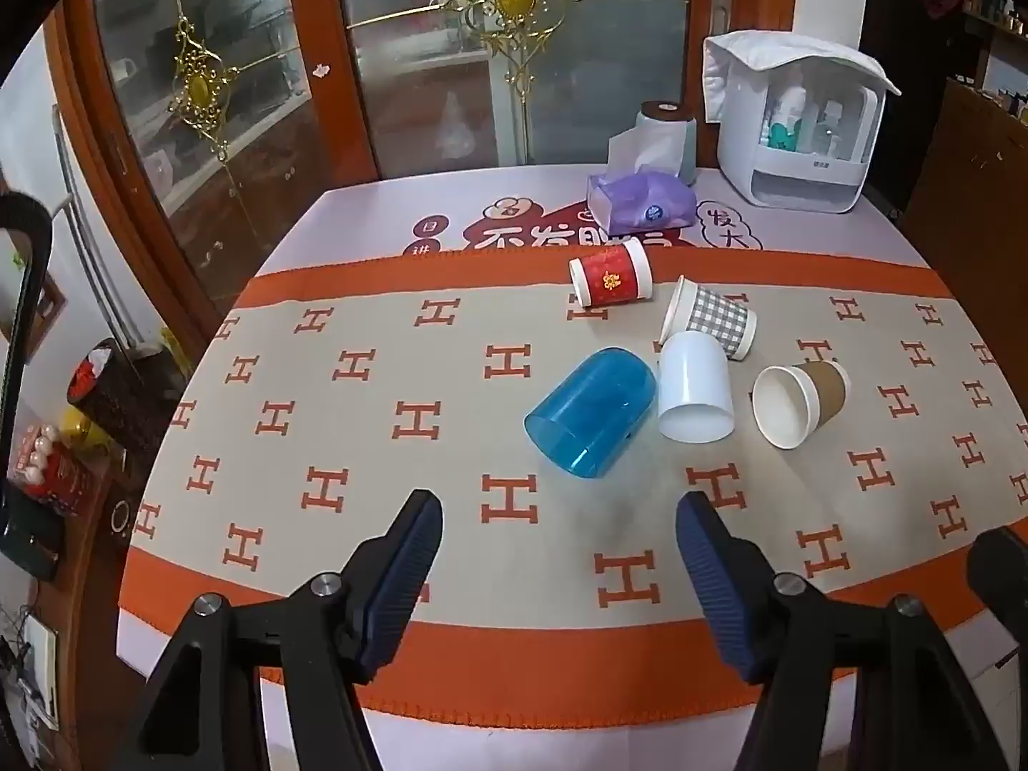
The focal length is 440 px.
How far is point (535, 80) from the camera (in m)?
0.674
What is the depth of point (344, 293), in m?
0.536
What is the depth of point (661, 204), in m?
0.574
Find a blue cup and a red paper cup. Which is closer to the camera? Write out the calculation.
Blue cup: at (581, 427), depth ≈ 34.4 cm
Red paper cup: at (617, 275), depth ≈ 45.9 cm
Compare the depths: 34.4 < 45.9
Closer: blue cup
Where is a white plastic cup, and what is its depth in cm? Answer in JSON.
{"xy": [697, 410], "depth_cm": 35.5}
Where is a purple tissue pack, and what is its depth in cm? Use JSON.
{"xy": [645, 201], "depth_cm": 56.9}
